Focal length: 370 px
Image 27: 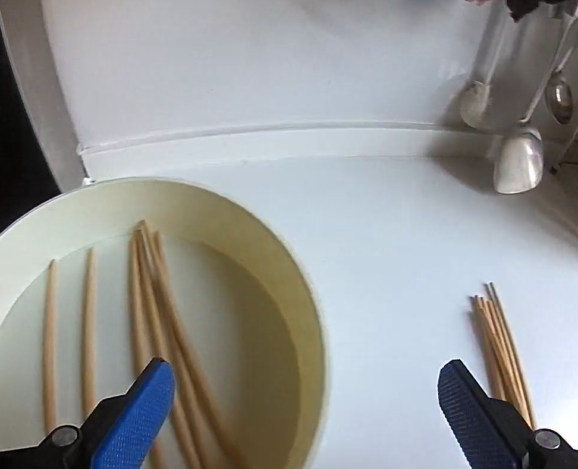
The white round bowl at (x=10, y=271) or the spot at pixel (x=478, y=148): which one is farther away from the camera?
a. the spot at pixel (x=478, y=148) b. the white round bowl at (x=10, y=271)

a

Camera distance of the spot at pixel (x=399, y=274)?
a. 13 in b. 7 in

a

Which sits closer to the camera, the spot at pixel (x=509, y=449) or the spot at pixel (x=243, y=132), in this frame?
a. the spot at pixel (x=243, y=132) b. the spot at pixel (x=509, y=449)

b

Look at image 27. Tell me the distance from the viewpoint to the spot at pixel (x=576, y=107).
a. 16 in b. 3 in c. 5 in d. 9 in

a

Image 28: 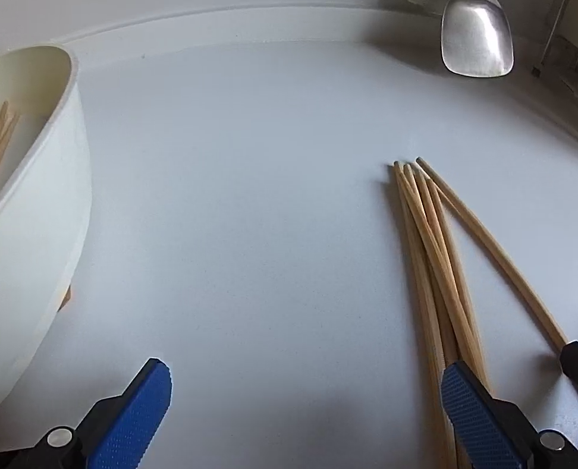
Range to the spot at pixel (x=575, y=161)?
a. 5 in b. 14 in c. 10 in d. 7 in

c

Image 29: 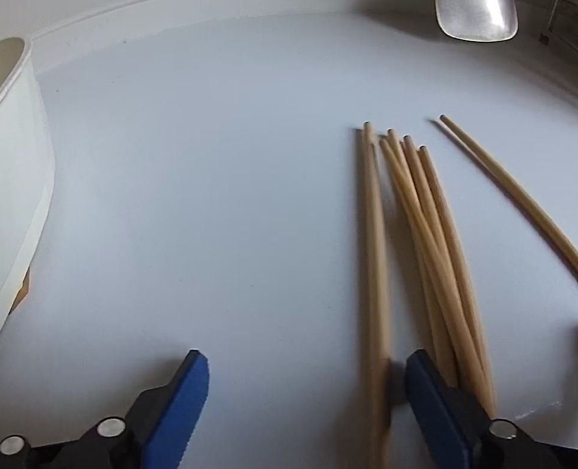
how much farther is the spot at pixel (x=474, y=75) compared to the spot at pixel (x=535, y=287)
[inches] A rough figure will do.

4 in

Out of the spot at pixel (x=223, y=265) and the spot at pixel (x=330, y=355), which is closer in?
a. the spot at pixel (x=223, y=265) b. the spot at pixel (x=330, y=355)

b

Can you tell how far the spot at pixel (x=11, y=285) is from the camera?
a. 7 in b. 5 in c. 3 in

b

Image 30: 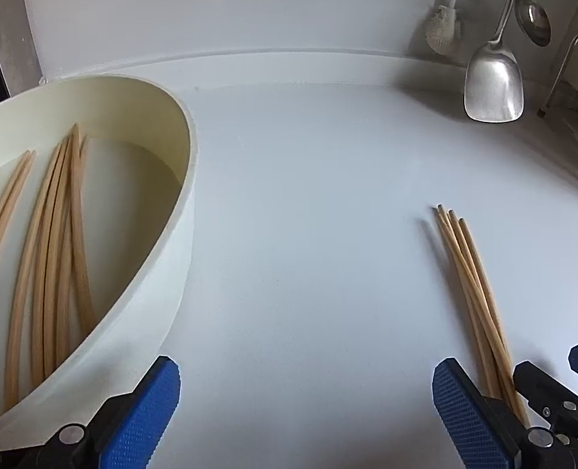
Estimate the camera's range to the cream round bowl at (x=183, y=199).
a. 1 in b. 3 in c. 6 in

c

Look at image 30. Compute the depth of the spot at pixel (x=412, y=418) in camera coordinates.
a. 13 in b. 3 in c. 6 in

c

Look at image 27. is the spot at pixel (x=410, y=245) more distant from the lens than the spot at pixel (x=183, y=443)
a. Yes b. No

a

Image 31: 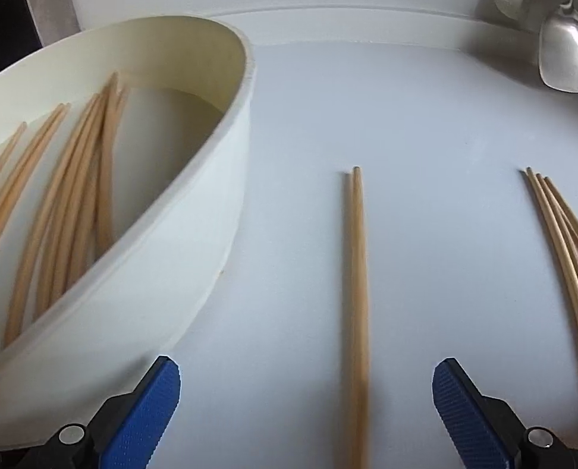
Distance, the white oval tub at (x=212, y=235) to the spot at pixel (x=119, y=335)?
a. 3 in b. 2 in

b

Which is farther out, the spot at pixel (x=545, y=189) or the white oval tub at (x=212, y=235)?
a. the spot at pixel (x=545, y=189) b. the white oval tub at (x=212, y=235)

a

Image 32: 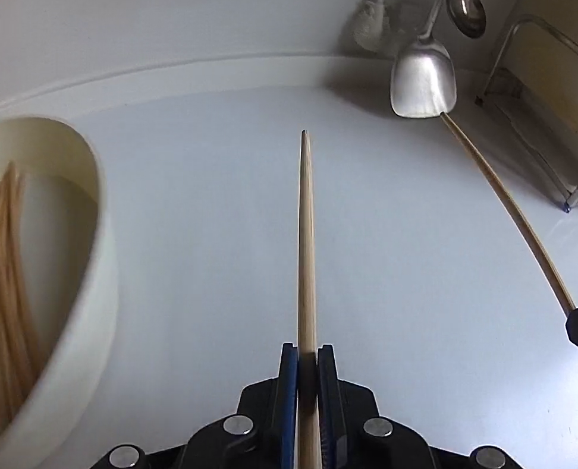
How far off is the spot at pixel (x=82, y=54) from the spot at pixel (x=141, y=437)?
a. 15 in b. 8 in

a

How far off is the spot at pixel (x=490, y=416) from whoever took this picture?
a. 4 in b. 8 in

b

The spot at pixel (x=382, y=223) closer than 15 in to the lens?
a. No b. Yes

b

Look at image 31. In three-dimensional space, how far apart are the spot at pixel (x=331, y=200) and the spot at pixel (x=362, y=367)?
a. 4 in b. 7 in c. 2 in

a

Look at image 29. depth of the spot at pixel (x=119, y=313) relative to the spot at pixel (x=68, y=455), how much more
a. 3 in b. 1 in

a

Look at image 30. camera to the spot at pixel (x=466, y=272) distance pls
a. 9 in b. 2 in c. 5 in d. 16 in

a

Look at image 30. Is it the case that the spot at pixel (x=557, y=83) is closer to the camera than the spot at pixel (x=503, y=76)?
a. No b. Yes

a

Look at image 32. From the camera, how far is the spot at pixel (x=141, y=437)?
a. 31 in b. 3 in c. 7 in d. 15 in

c

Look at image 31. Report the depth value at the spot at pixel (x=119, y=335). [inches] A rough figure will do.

4 in

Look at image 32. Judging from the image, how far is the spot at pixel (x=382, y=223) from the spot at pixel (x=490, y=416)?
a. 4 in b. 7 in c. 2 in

b

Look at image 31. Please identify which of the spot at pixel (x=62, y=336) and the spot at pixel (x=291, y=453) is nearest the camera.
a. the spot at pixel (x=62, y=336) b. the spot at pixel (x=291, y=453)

a

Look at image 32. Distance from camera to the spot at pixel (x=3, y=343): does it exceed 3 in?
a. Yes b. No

a

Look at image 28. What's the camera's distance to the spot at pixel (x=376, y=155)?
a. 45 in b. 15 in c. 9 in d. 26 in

c

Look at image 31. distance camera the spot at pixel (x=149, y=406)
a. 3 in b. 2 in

a

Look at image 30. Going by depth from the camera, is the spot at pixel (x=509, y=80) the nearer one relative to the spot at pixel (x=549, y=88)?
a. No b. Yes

b

